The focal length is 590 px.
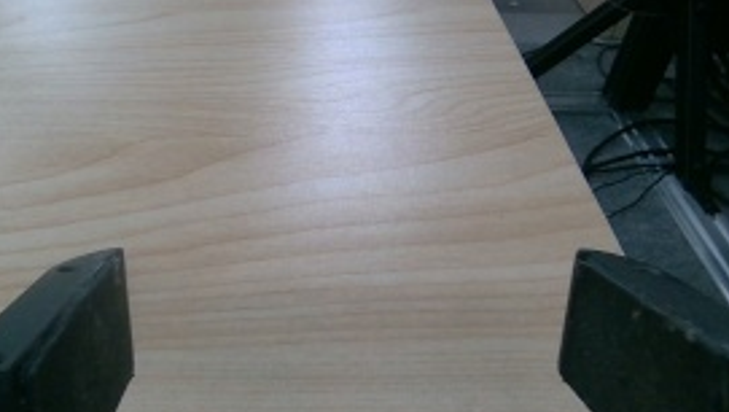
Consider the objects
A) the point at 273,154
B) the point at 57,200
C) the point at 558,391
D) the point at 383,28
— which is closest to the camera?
the point at 558,391

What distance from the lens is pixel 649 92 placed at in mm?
1421

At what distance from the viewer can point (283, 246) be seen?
0.534 feet

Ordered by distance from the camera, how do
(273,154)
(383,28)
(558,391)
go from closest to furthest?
(558,391)
(273,154)
(383,28)

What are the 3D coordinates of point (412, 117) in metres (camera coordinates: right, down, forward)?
(0.016, -0.031, 0.212)

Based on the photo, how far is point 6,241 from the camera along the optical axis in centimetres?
15.7

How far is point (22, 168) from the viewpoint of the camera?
0.181 metres

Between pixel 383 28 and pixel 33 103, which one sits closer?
pixel 33 103

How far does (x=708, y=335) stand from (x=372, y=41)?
0.656 feet

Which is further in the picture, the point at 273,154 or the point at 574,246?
the point at 273,154

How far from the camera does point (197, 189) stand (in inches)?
7.01

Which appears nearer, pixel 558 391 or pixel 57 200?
pixel 558 391

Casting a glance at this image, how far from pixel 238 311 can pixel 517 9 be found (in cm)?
186.8

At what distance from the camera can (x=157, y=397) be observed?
0.126 meters

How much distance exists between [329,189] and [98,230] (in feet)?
0.230

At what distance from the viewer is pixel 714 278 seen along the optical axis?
1142mm

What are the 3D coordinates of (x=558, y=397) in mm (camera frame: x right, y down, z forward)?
(44, 44, 135)

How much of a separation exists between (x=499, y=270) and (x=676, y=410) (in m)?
0.087

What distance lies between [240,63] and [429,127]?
82 mm

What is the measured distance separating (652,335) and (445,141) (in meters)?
0.129

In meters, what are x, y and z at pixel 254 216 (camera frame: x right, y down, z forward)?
(-0.033, 0.003, 0.171)

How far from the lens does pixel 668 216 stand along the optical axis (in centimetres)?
125.5

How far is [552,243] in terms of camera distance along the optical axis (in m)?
0.171
